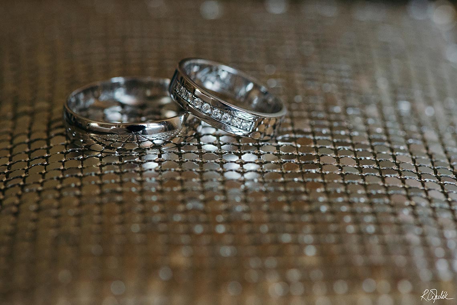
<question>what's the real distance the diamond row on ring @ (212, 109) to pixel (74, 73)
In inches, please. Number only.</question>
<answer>1.5</answer>
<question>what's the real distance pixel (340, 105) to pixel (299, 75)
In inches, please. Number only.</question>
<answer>0.6</answer>
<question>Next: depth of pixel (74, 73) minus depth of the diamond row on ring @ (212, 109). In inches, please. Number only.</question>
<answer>0.9</answer>
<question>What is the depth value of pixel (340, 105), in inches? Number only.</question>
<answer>5.1</answer>
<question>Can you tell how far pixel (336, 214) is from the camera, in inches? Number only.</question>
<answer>4.1</answer>
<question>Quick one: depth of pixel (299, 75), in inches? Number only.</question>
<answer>5.5</answer>
